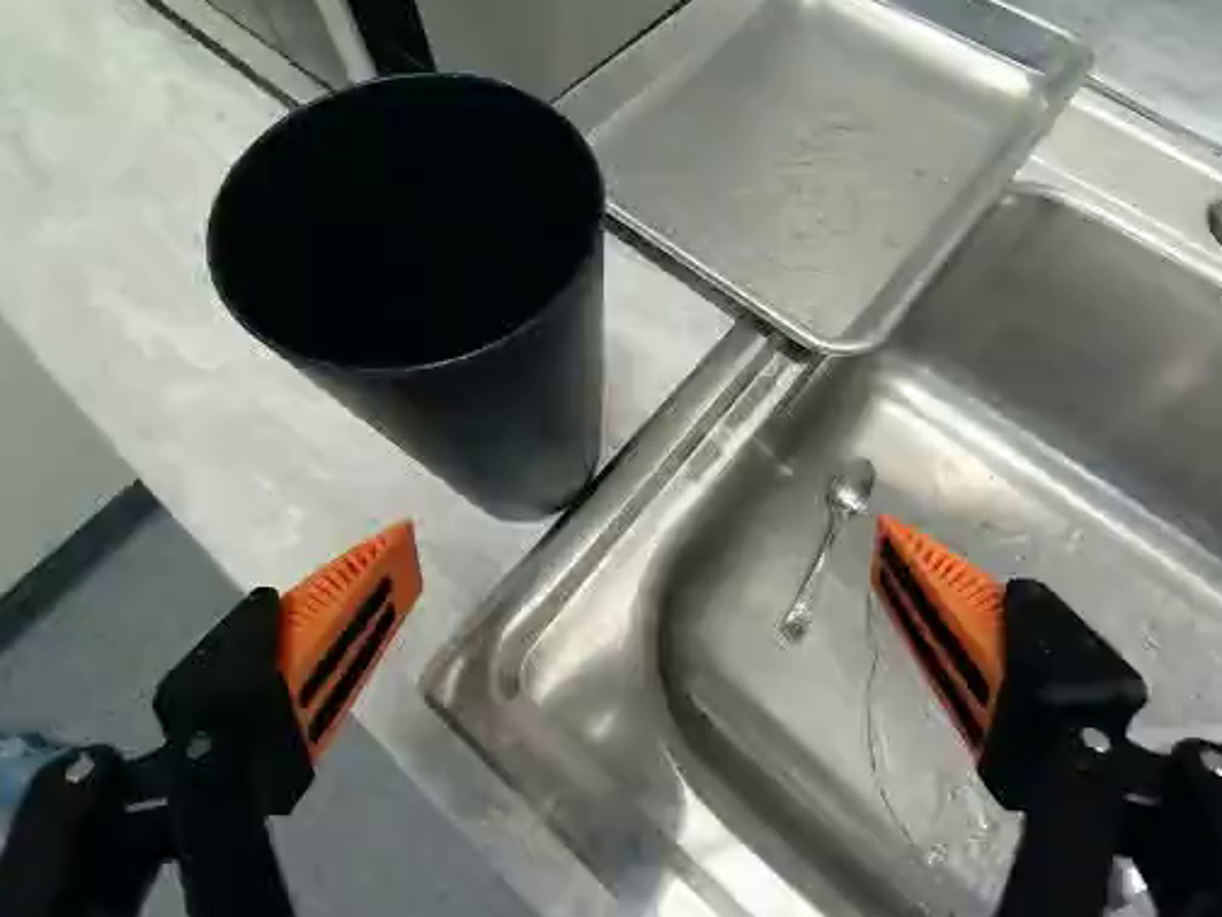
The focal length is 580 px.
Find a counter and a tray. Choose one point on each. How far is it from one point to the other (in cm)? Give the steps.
Counter: pixel (136, 234), depth ≈ 32.8 cm
Tray: pixel (813, 137), depth ≈ 36.9 cm
Difference across the image ≈ 40.8 cm
Depth difference = 36.9 − 32.8 = 4.1 cm
Distance = √(difference across the image² + depth difference²) = √(40.8² + 4.1²) = 41.0 cm
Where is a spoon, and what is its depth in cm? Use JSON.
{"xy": [818, 561], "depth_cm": 47.0}
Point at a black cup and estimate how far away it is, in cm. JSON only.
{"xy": [486, 382], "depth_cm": 12.7}
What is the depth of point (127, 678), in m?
0.925
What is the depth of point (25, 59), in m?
0.375
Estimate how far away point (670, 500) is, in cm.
27.5
